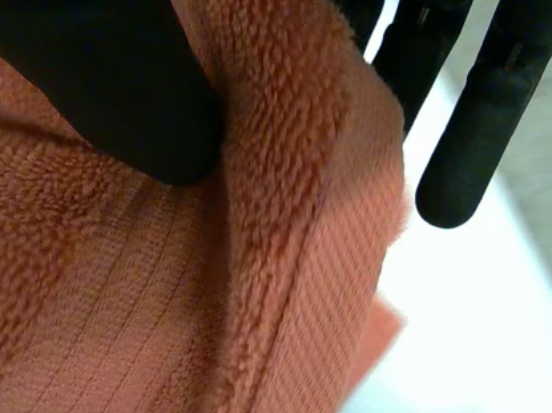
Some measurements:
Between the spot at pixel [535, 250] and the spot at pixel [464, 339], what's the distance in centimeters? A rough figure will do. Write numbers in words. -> twenty centimetres
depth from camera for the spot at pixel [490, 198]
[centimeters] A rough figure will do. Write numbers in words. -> forty-four centimetres
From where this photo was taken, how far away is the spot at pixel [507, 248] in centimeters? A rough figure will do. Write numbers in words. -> forty-two centimetres
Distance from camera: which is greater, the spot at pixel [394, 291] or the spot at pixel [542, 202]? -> the spot at pixel [542, 202]
